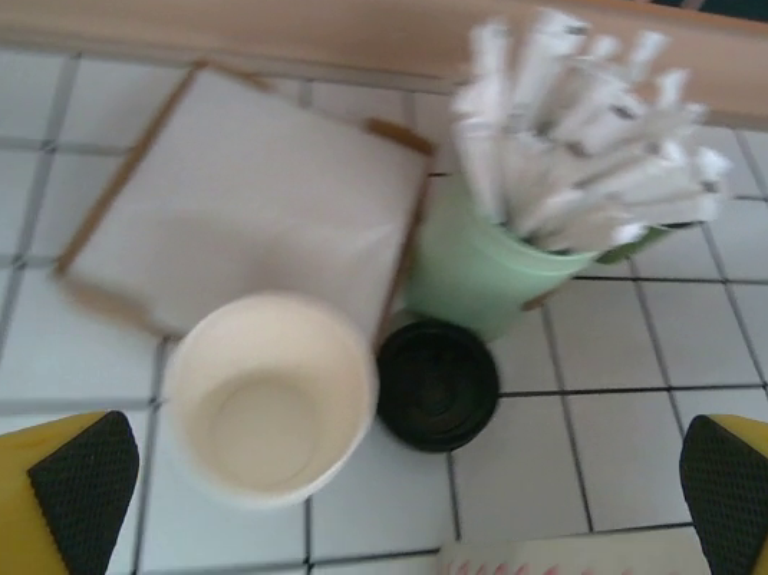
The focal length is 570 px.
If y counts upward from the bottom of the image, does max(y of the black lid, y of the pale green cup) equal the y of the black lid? No.
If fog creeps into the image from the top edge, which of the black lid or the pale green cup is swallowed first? The pale green cup.
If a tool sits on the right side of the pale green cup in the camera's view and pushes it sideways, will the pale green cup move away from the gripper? No.
